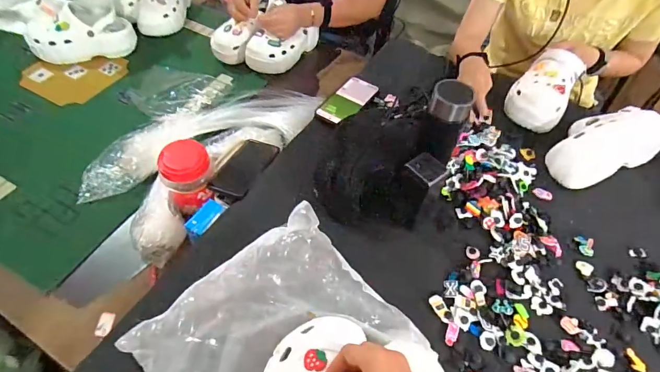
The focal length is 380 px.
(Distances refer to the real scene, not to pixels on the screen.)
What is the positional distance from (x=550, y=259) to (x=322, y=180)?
1.286ft

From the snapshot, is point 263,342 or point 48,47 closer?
point 263,342

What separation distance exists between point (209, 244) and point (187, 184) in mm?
128

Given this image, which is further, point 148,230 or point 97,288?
point 97,288

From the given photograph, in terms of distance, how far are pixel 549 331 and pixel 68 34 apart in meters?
1.202

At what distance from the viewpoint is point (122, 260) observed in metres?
0.768

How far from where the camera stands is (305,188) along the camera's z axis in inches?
26.16

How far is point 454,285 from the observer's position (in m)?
0.583

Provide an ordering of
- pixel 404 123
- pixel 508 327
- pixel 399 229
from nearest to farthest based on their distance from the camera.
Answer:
1. pixel 508 327
2. pixel 399 229
3. pixel 404 123

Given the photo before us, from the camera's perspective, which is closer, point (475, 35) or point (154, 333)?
point (154, 333)

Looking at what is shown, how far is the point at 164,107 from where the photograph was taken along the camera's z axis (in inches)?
35.92

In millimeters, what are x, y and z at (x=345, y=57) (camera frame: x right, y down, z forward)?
(44, -371, 1102)

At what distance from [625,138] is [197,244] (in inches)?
31.19

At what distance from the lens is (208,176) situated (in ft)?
2.339

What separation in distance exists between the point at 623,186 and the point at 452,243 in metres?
0.360

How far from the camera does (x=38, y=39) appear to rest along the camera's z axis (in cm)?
94.0

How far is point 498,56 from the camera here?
3.571 feet

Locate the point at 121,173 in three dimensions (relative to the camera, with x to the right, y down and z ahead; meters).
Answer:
(-0.437, -0.027, 0.799)

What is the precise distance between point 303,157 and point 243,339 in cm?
34.0

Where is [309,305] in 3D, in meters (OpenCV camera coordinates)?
(-0.027, 0.162, 0.516)

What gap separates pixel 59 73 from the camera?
3.207 feet

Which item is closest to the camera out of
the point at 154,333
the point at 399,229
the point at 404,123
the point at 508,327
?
the point at 154,333

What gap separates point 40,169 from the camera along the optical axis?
0.880 meters
